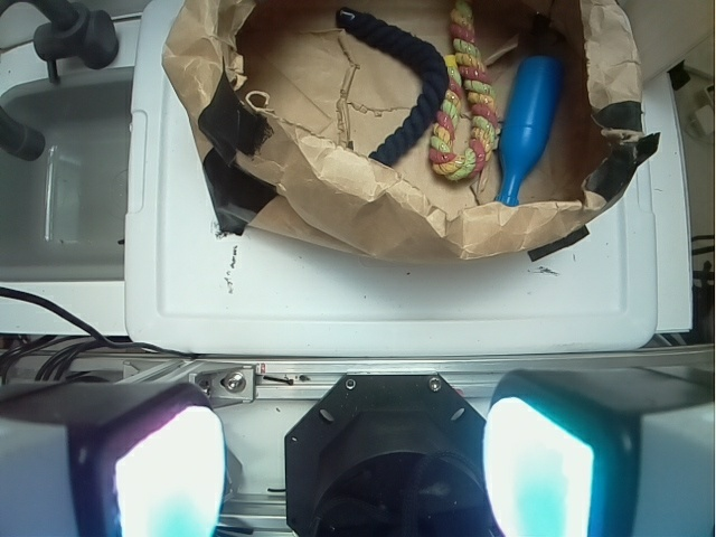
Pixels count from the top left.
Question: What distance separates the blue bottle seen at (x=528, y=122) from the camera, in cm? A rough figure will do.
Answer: around 25 cm

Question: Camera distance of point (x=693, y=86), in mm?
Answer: around 278 mm

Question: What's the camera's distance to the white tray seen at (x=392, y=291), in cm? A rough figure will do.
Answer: around 27 cm

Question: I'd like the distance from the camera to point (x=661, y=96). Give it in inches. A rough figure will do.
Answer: around 11 in

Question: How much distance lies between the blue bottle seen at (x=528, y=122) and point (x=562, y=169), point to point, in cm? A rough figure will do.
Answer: around 5 cm

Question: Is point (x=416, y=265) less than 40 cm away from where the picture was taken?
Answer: yes

